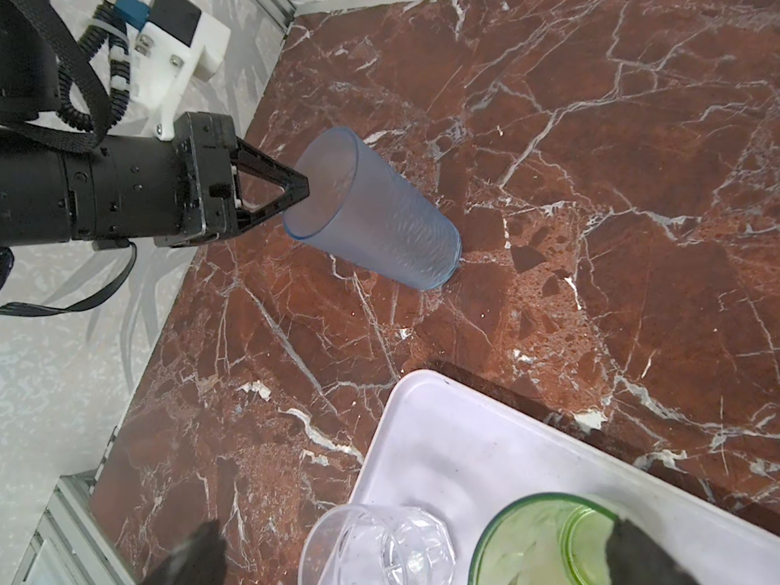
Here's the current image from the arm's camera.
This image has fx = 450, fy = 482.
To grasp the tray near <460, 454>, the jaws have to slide right.
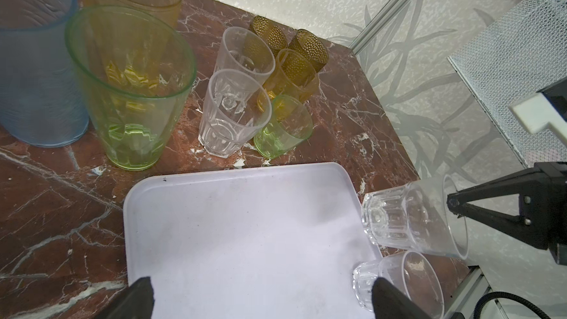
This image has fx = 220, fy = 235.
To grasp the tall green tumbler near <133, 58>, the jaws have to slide left.
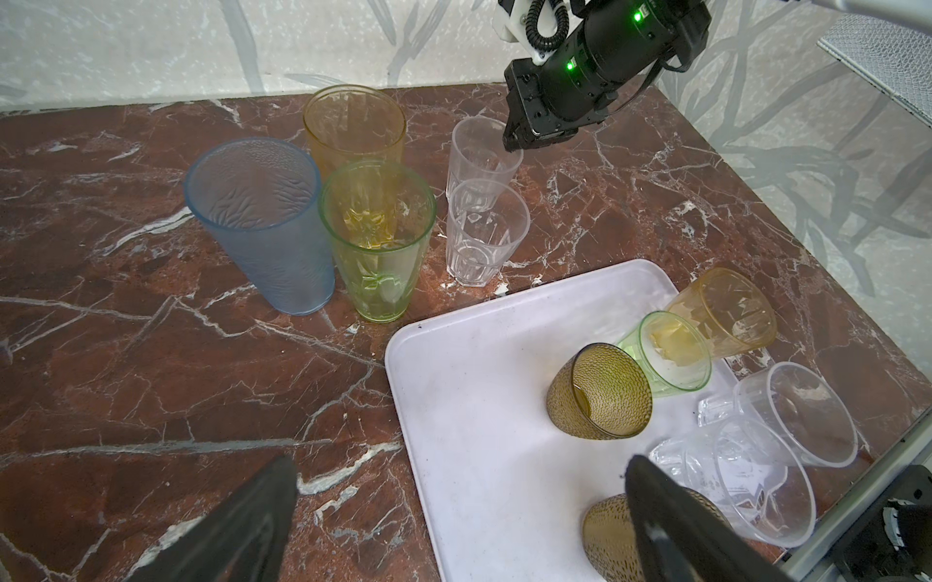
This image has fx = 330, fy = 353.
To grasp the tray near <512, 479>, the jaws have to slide right.
